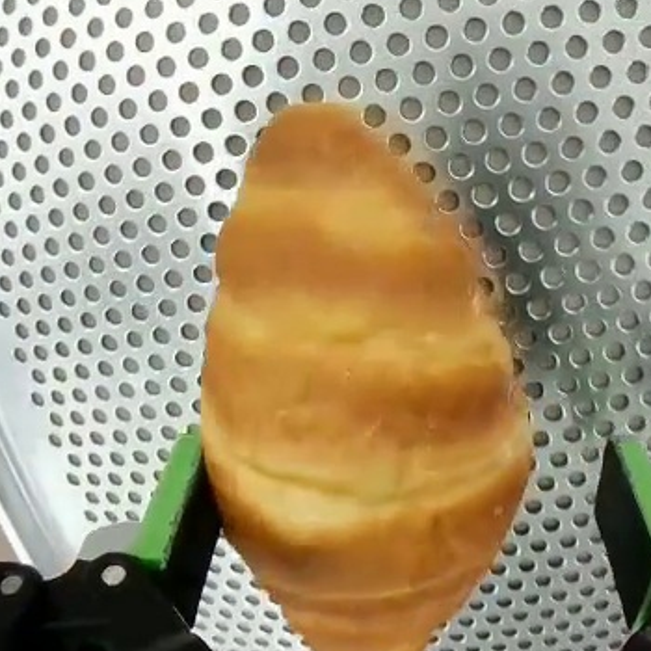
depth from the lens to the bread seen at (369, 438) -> 11.2 cm.
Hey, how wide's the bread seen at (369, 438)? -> 6.1 cm.
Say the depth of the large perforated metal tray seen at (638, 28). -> 13.1 cm.
